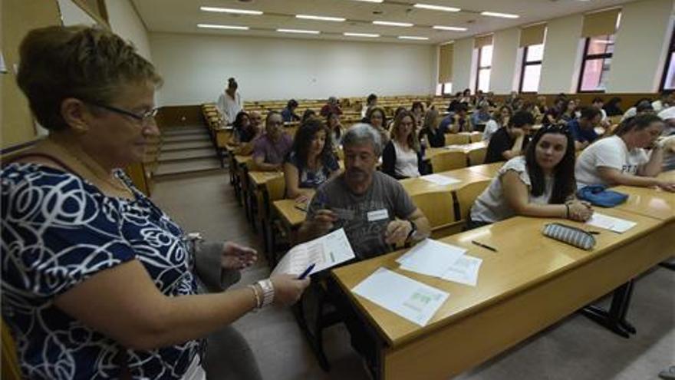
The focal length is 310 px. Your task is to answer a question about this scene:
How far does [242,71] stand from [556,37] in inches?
432

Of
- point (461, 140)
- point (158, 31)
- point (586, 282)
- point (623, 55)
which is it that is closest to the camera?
point (586, 282)

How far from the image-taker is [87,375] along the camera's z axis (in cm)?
65

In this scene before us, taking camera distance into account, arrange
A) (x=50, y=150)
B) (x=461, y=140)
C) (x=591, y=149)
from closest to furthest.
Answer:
(x=50, y=150), (x=591, y=149), (x=461, y=140)

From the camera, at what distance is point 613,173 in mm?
2551

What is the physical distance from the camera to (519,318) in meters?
1.41

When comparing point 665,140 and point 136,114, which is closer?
point 136,114

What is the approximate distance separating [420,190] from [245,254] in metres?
1.81

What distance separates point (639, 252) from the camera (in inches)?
74.7

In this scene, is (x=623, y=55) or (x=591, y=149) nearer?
(x=591, y=149)

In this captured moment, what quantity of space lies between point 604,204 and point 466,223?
868mm

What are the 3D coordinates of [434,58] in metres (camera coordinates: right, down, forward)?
(4.85, -6.56, 15.69)

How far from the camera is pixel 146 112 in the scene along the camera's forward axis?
0.74 meters

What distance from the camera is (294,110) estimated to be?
8258 millimetres

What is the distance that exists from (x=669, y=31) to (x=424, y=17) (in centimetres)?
584

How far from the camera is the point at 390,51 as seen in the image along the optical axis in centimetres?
1483

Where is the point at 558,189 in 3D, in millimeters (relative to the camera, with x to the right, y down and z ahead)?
(1441, -5, 2043)

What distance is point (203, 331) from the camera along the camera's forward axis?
0.70 meters

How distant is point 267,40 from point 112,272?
13649 millimetres

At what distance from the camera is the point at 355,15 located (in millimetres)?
8859

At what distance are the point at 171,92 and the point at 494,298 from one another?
42.8 feet

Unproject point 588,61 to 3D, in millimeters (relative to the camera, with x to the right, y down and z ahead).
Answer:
(7618, -3908, 9516)
